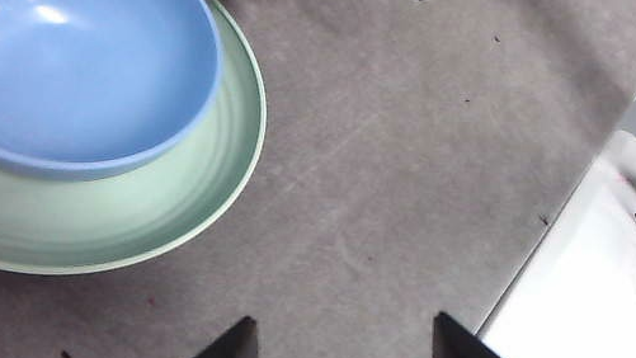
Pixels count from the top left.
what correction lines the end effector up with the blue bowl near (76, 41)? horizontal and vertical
14.5 cm to the left; 3.9 cm up

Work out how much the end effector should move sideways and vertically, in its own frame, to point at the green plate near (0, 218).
15.5 cm to the left; 3.0 cm down

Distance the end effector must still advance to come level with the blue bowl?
21.2 cm

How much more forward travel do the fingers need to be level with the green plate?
13.2 cm

